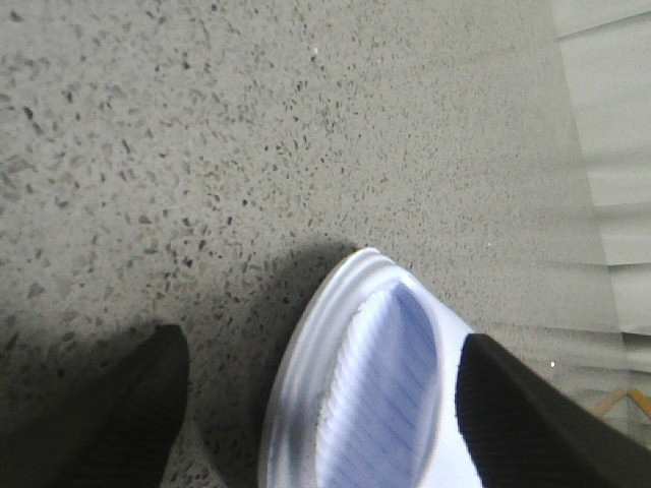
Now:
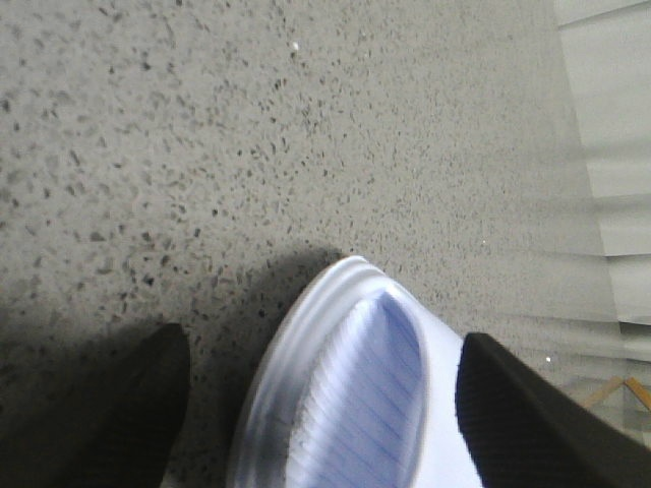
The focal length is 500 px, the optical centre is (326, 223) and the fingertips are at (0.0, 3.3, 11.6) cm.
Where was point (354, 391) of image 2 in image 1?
[371, 377]
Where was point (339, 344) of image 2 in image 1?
[358, 331]
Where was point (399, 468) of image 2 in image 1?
[413, 456]
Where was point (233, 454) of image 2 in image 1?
[265, 431]
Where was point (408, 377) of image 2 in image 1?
[420, 368]
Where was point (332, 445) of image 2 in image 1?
[351, 428]
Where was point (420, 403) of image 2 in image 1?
[434, 394]
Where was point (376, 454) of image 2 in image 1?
[392, 441]
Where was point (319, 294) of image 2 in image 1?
[339, 282]
